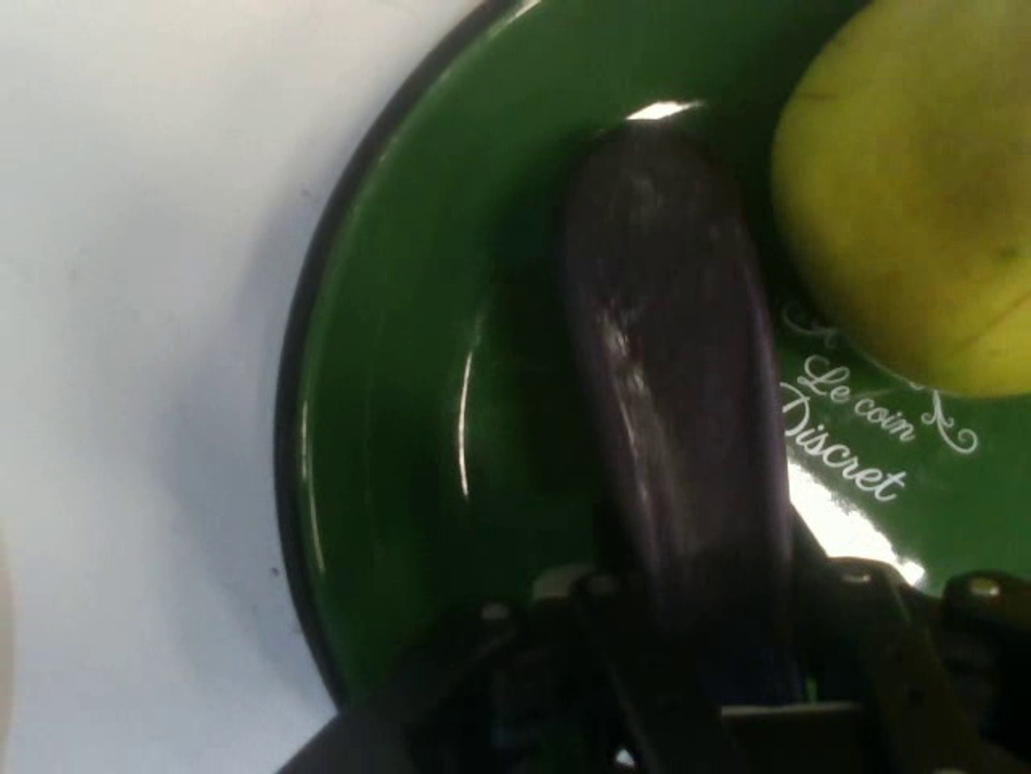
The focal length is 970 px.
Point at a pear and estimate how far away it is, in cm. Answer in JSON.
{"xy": [919, 176], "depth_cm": 16.2}
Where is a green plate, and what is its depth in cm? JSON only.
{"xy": [403, 403], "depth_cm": 20.1}
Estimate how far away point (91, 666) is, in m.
0.212
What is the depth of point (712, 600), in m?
0.151
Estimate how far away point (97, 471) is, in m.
0.210
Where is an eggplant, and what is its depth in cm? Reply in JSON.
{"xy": [679, 403], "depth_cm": 15.5}
